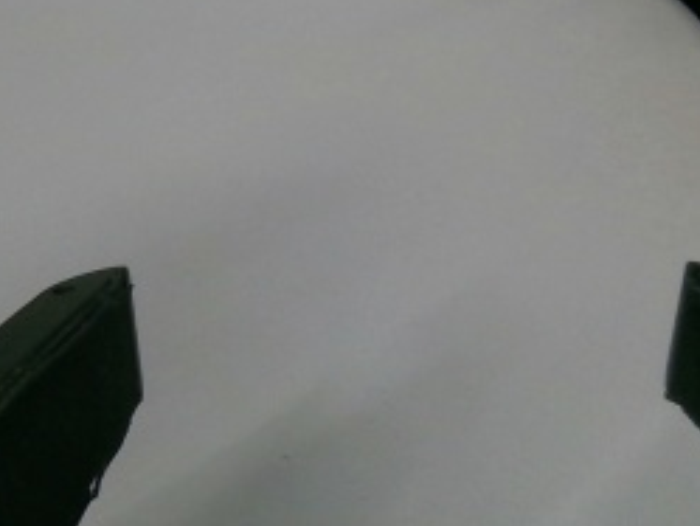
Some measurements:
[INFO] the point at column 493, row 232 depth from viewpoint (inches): 7
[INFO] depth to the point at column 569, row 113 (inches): 9
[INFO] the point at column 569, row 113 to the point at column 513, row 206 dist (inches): 2
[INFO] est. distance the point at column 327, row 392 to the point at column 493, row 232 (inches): 3
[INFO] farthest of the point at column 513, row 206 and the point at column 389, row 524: point at column 513, row 206
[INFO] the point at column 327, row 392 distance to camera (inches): 6
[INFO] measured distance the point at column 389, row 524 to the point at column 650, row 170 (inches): 6
